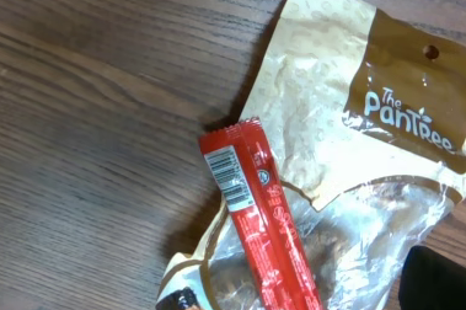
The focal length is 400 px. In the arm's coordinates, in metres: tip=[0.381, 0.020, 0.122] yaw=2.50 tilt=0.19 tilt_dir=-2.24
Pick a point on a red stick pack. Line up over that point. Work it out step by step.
Red stick pack: pixel (236, 150)
Going straight down, the gripper lands at: (179, 128)
Gap right in the image ≈ 0.028 m
Gap up in the image ≈ -0.006 m
Image right, in the arm's axes = (cos(yaw), sin(yaw)) = (cos(2.50), sin(2.50)) = (-0.801, 0.598)
Image up, in the arm's axes = (-sin(yaw), cos(yaw)) = (-0.598, -0.801)
Move = gap right × image right + gap up × image up = 0.028 × (-0.801, 0.598) + (-0.006) × (-0.598, -0.801) = (-0.019, 0.022) m
New position = tip + move = (0.381, 0.020) + (-0.019, 0.022) = (0.362, 0.042) m
Distance to move = √((-0.019)² + 0.022²) = 0.029 m
Lined up before moving (within 0.02 m)? 0.029 ≥ 0.02, so no
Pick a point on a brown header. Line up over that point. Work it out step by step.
Brown header: pixel (417, 85)
Going straight down, the gripper lands at: (179, 128)
Gap right in the image ≈ 0.115 m
Gap up in the image ≈ 0.028 m
Image right, in the arm's axes = (cos(yaw), sin(yaw)) = (cos(2.50), sin(2.50)) = (-0.801, 0.598)
Image up, in the arm's axes = (-sin(yaw), cos(yaw)) = (-0.598, -0.801)
Move = gap right × image right + gap up × image up = 0.115 × (-0.801, 0.598) + 0.028 × (-0.598, -0.801) = (-0.109, 0.046) m
New position = tip + move = (0.381, 0.020) + (-0.109, 0.046) = (0.272, 0.066) m
Distance to move = √((-0.109)² + 0.046²) = 0.118 m
Lined up before moving (within 0.02 m)? 0.118 ≥ 0.02, so no
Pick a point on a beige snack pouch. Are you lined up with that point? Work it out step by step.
Beige snack pouch: pixel (400, 119)
Going straight down, the gripper lands at: (179, 128)
Gap right in the image ≈ 0.106 m
Gap up in the image ≈ 0.012 m
Image right, in the arm's axes = (cos(yaw), sin(yaw)) = (cos(2.50), sin(2.50)) = (-0.801, 0.598)
Image up, in the arm's axes = (-sin(yaw), cos(yaw)) = (-0.598, -0.801)
Move = gap right × image right + gap up × image up = 0.106 × (-0.801, 0.598) + 0.012 × (-0.598, -0.801) = (-0.092, 0.054) m
New position = tip + move = (0.381, 0.020) + (-0.092, 0.054) = (0.289, 0.074) m
Distance to move = √((-0.092)² + 0.054²) = 0.107 m
Lined up (within 0.02 m)? 0.107 ≥ 0.02, so no
